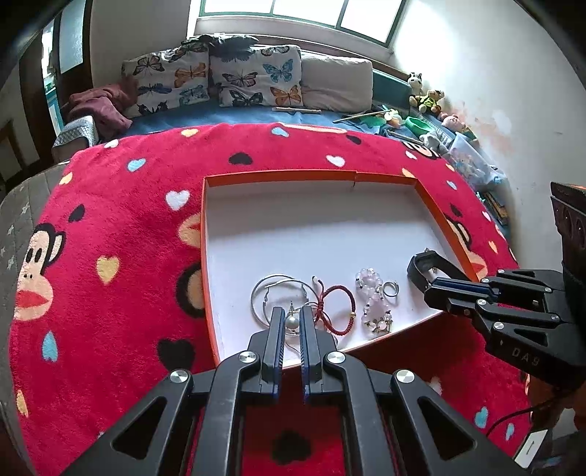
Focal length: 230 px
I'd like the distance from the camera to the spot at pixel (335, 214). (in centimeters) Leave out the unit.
25.1
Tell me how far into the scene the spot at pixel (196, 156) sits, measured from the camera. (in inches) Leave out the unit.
10.6
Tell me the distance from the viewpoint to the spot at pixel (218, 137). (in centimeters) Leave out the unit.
30.3
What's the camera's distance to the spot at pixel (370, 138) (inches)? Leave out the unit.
16.0
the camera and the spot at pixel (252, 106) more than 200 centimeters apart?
no
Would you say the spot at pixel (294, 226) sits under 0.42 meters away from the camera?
yes
